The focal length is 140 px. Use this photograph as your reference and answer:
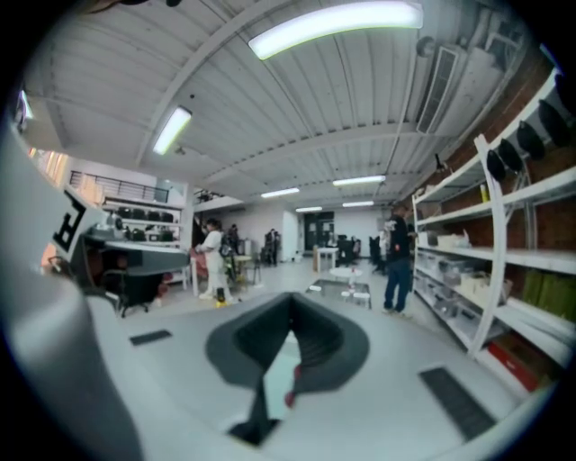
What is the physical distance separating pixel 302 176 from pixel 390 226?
2748mm

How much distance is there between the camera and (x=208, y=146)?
2.198m

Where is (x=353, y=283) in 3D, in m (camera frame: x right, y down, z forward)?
(0.593, 0.553, 1.196)

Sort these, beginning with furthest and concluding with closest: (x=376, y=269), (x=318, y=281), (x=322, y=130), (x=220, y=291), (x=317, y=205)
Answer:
(x=317, y=205)
(x=376, y=269)
(x=322, y=130)
(x=318, y=281)
(x=220, y=291)

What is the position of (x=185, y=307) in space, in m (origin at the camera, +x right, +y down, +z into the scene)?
(-1.786, 1.360, 1.715)

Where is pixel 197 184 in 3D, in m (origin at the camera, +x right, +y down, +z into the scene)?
(-2.805, -1.253, 3.425)

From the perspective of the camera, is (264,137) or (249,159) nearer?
(264,137)

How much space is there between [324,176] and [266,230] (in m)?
3.319

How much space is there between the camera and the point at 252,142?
226.8 centimetres

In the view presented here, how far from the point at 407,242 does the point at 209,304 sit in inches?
129.57

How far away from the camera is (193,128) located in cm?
164.7

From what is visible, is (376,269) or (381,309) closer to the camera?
(381,309)

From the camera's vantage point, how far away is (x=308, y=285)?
10.353ft

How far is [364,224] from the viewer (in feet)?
18.689

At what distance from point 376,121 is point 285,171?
7.927 ft

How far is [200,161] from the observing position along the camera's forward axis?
8.790 feet

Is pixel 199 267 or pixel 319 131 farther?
pixel 199 267

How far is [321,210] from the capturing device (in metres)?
6.125

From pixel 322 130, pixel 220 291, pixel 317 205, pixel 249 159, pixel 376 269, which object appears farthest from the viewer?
pixel 317 205

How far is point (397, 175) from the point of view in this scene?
3.197 meters

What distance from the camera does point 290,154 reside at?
2328 mm

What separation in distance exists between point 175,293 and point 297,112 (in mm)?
3911

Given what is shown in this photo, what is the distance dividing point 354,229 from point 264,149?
5.025m
